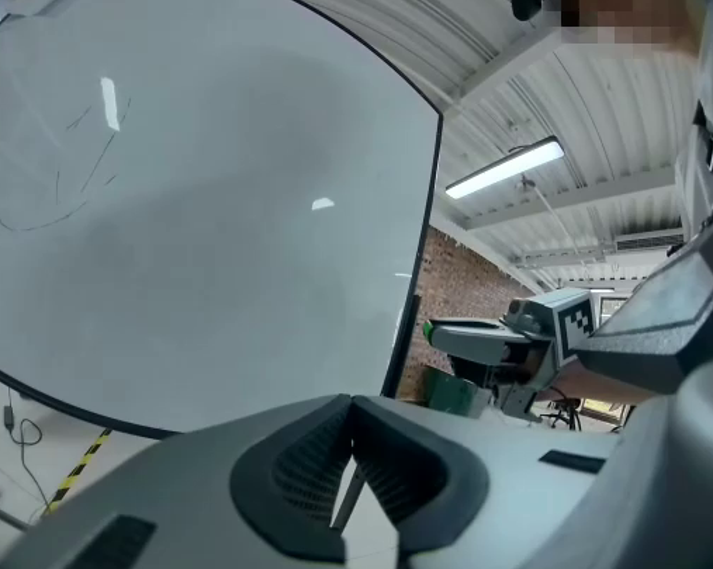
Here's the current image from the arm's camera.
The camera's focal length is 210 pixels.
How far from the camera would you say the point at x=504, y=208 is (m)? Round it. 2.73 meters, roughly.
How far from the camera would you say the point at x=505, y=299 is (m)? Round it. 3.81 meters, roughly.
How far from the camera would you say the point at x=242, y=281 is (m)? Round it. 0.29 meters, roughly.
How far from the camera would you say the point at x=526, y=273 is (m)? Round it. 4.18 meters, roughly.
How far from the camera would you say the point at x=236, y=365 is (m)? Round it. 0.28 meters, roughly.
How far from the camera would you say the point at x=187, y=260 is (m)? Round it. 0.24 meters, roughly.
